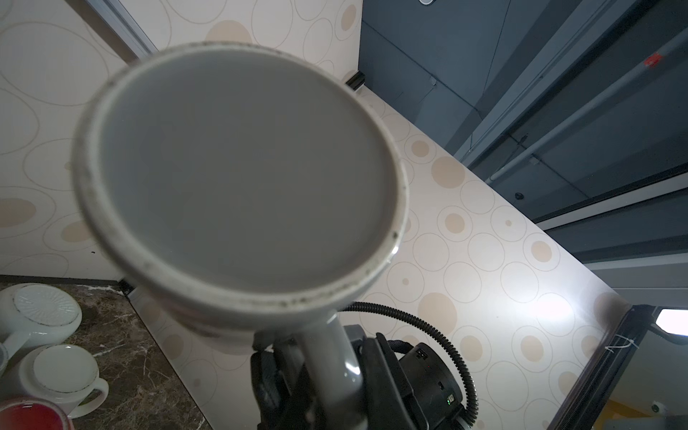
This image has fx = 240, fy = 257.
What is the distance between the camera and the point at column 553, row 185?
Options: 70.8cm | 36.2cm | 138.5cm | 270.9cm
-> 270.9cm
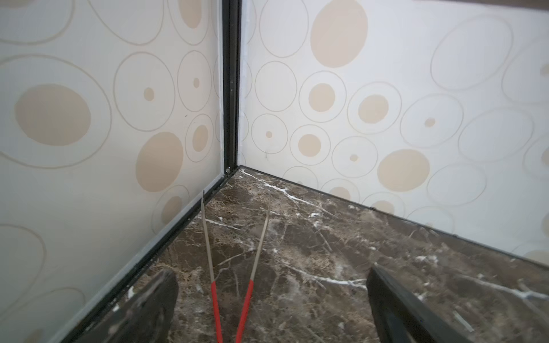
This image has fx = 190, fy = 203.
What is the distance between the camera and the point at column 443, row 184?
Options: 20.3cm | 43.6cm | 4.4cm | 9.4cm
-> 43.6cm
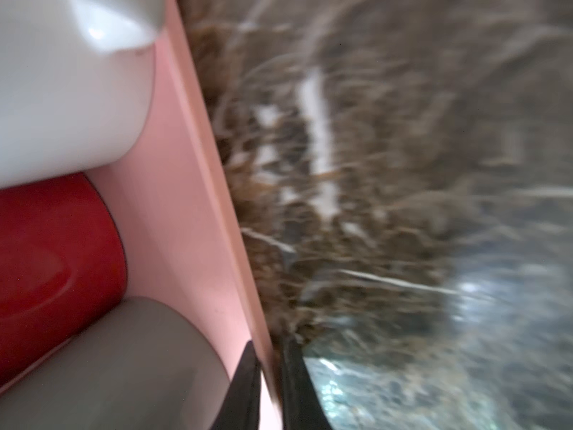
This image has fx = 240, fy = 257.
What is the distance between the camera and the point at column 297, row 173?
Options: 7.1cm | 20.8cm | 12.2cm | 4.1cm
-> 7.1cm
